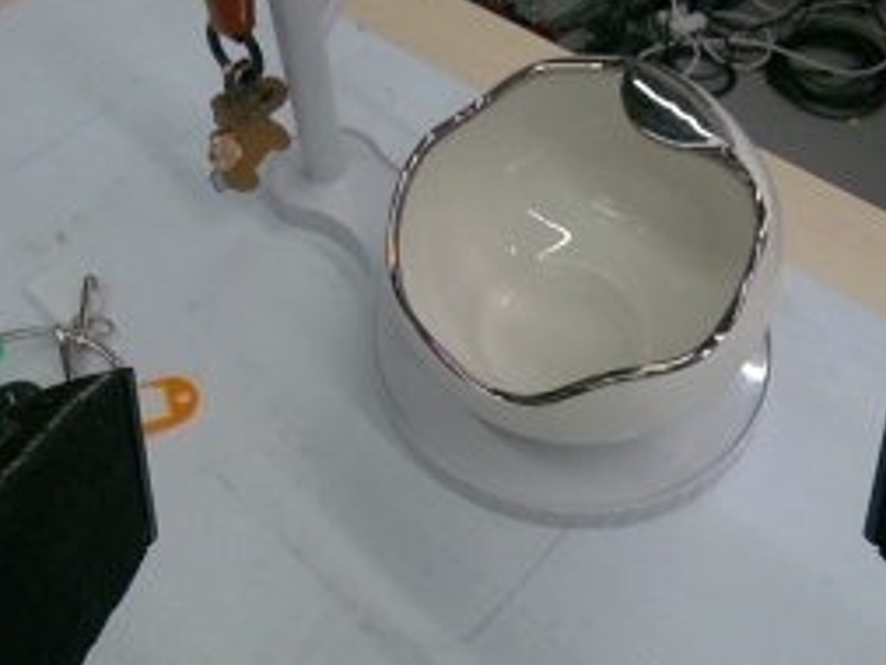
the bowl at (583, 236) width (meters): 0.121
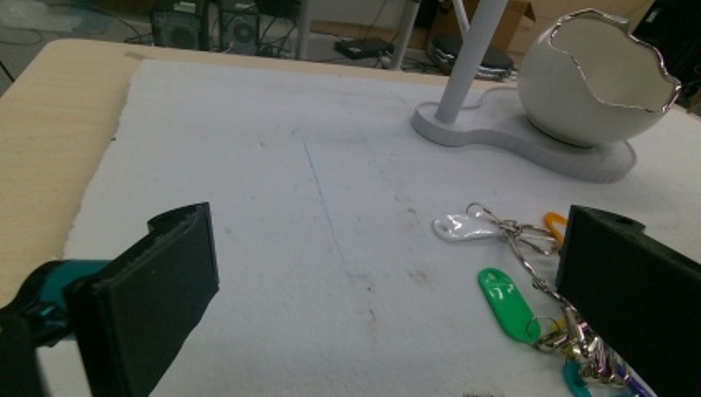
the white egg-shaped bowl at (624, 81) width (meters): 0.126
